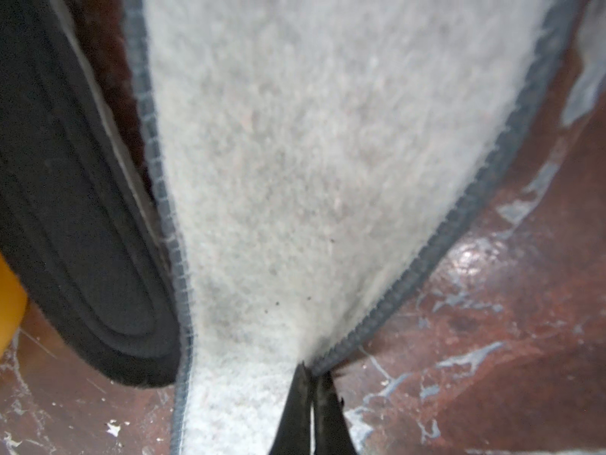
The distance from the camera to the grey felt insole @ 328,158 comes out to 6.4 centimeters.
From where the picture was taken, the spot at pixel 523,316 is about 7.5 centimeters away.
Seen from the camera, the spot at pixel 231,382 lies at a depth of 10.1 centimeters.
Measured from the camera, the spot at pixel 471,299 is 7.6 centimeters away.
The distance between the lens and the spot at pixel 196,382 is 10.4 centimeters.
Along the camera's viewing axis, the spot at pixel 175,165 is 7.0 centimeters out.
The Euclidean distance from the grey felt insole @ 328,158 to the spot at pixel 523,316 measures 7.4 centimeters.
